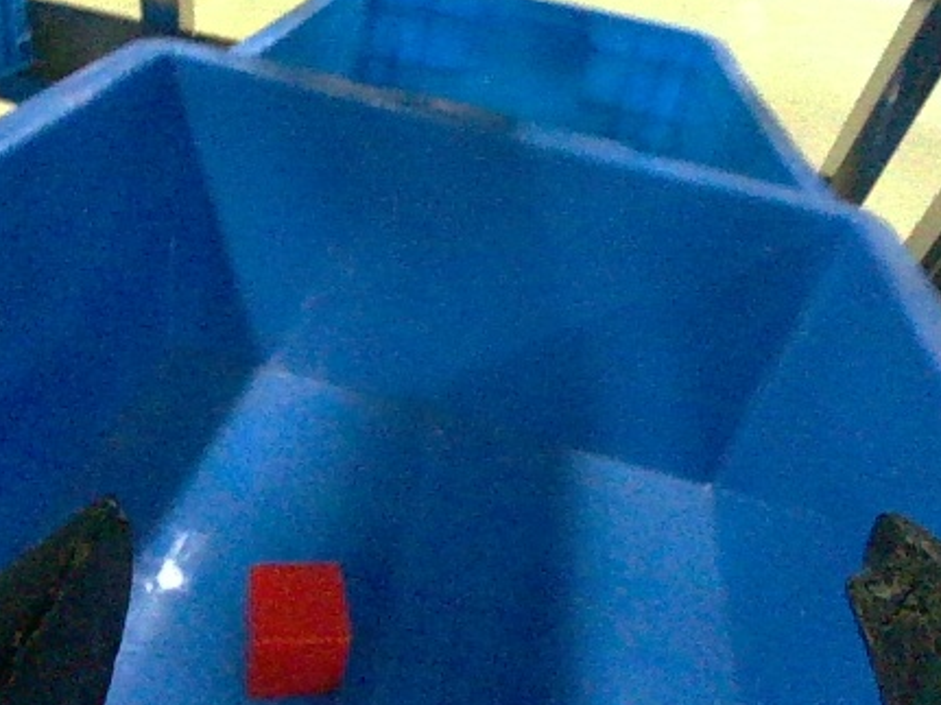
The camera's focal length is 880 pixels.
Query: Pushing it away from the image centre, which direction does the small matte red cube near (300, 623) go: right or left? Return JSON.
Result: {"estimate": "left"}
Query: Dragging the small matte red cube near (300, 623) to the right in the image: toward the centre or away from the centre? Return JSON.
Result: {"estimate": "toward the centre"}
